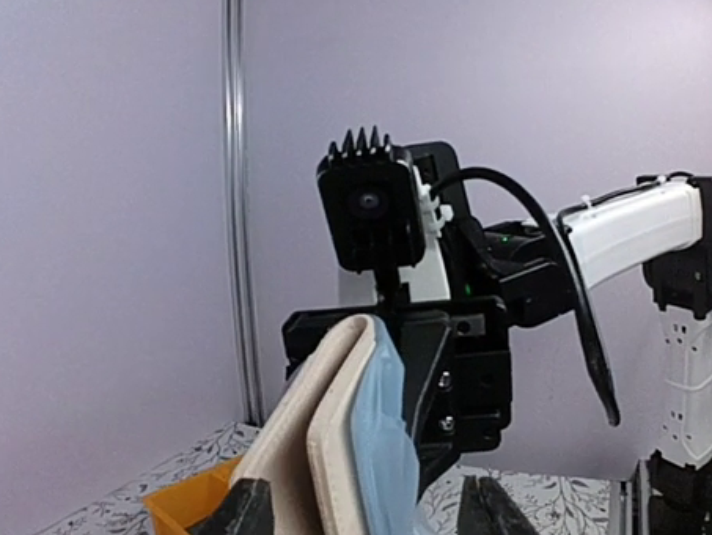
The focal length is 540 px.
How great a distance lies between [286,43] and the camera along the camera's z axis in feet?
2.987

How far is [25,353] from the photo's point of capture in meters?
0.618

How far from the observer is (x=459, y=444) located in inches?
8.86

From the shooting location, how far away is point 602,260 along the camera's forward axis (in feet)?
1.177

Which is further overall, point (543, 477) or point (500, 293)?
point (543, 477)

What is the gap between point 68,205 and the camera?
0.676 m

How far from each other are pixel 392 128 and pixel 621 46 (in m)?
0.389

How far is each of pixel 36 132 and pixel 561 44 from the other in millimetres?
760

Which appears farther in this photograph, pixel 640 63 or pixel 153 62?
pixel 153 62

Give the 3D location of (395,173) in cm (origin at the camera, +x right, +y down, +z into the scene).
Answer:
(1.4, -3.3, 18.9)

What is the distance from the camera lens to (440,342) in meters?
0.205

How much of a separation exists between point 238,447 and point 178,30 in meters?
0.747

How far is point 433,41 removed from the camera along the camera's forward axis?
2.614ft

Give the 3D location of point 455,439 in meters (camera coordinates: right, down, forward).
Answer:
(0.042, 0.075, 0.221)

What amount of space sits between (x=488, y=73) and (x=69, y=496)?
2.957ft

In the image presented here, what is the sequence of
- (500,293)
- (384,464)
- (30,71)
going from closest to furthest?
(384,464)
(500,293)
(30,71)

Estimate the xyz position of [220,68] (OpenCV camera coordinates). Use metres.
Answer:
(-0.259, -0.375, 0.948)

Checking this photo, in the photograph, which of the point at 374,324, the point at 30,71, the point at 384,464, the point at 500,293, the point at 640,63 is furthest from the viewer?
the point at 640,63

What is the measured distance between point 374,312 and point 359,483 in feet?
0.426

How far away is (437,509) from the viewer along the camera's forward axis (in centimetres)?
70.8

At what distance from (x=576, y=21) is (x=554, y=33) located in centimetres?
4.0

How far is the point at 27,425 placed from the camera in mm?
616

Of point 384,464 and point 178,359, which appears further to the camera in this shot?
point 178,359
